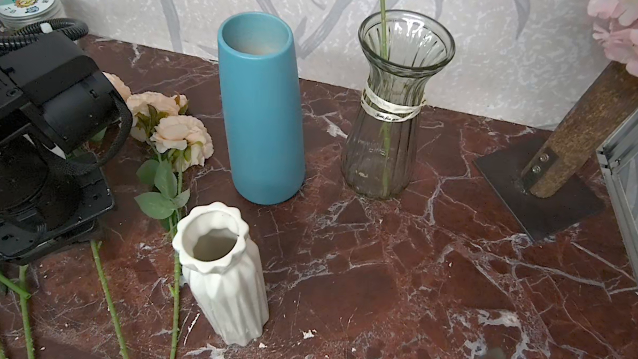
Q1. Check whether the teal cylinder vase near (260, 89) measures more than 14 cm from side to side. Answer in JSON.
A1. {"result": false}

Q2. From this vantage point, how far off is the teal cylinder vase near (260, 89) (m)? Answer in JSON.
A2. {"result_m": 0.348}

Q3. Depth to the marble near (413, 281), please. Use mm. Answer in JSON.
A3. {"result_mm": 449}

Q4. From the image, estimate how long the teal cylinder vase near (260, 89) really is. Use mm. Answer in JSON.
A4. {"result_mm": 217}

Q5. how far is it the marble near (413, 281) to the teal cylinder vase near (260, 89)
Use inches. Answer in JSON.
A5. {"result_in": 11.0}

